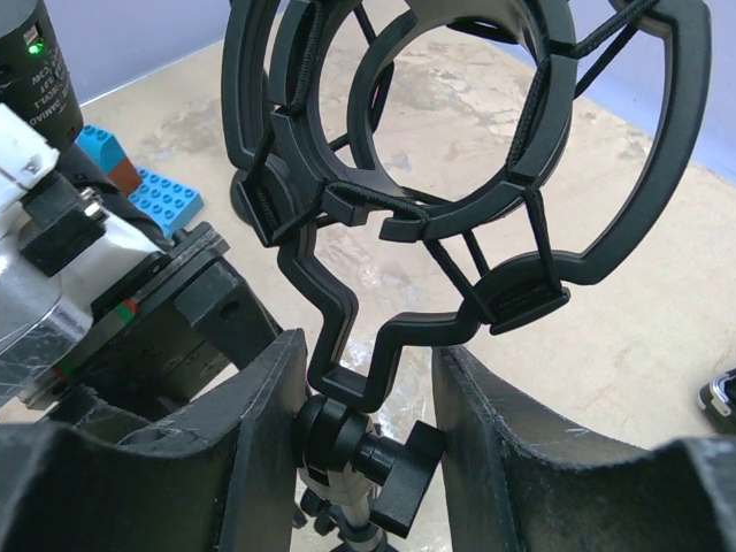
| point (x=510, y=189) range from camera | 3.5 inches. |
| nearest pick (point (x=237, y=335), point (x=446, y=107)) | Point (x=237, y=335). |
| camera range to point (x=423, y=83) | 25.4 inches. |
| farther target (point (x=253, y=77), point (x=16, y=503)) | Point (x=253, y=77). |
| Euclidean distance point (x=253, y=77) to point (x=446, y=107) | 22.0 inches. |
